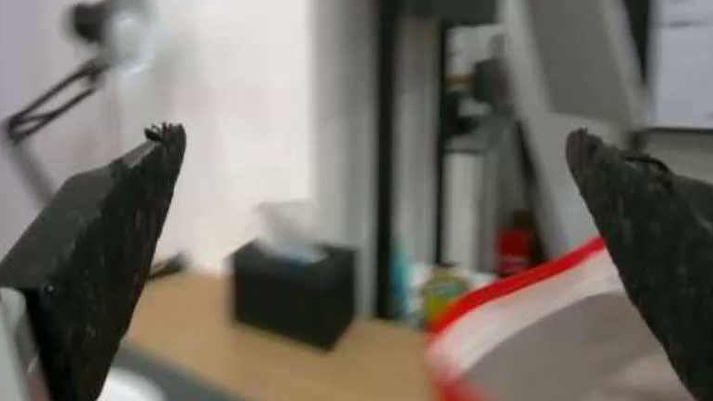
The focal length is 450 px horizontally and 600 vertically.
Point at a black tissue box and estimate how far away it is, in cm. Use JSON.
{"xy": [293, 297], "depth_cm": 73.2}
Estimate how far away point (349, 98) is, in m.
0.94
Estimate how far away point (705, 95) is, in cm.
229.7
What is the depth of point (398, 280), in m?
1.00
